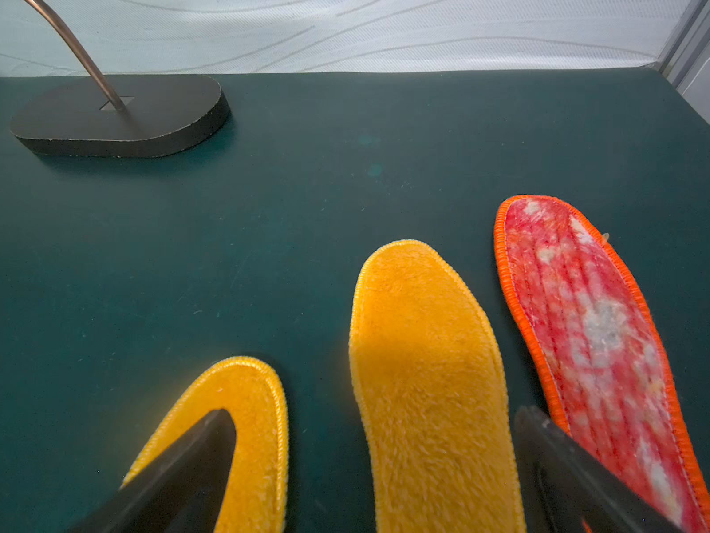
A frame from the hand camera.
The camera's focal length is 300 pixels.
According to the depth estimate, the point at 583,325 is 16 cm from the camera.
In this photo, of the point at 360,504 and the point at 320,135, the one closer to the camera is the point at 360,504.
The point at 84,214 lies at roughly 26 cm from the camera.
